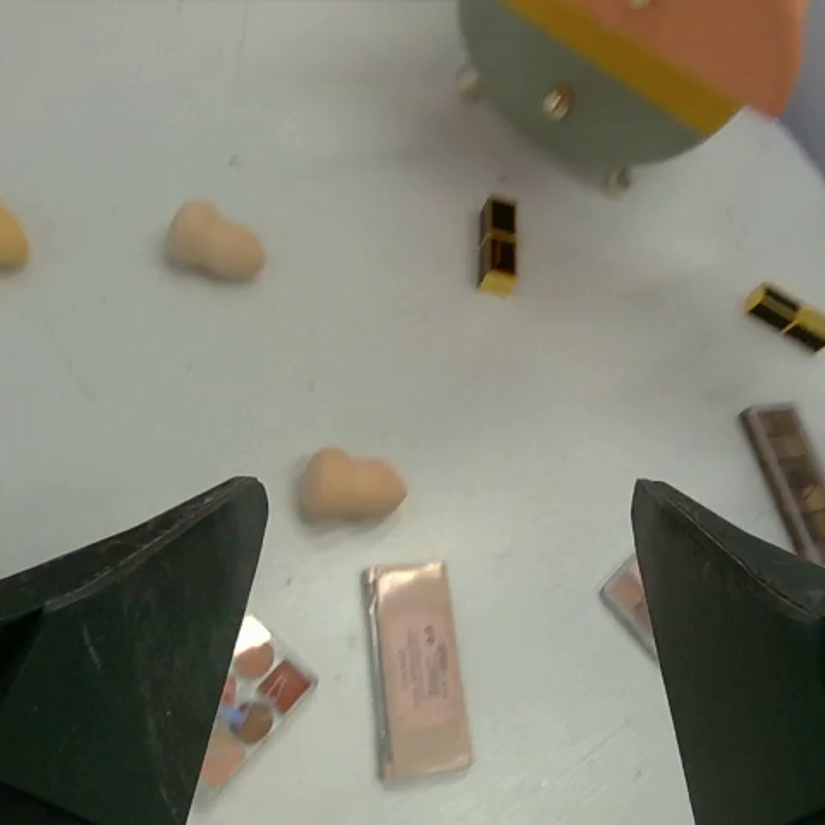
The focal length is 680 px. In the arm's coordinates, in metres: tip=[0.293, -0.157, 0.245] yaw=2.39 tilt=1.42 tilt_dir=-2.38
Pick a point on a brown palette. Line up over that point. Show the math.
Brown palette: pixel (801, 490)
Spot straight below the gripper: (307, 666)
Error right in the image ~ 0.343 m
Error up in the image ~ 0.144 m
Image right, in the arm's axes = (cos(yaw), sin(yaw)) = (cos(2.39), sin(2.39)) = (-0.731, 0.683)
Image up, in the arm's axes = (-sin(yaw), cos(yaw)) = (-0.683, -0.731)
Move = error right * image right + error up * image up = 0.343 * (-0.731, 0.683) + 0.144 * (-0.683, -0.731) = (-0.349, 0.129) m
New position = tip + move = (0.293, -0.157) + (-0.349, 0.129) = (-0.056, -0.028) m
Length of the move = sqrt((-0.349)**2 + 0.129**2) = 0.372 m
Lined up before moving (within 0.02 m)? 0.372 >= 0.02, so no
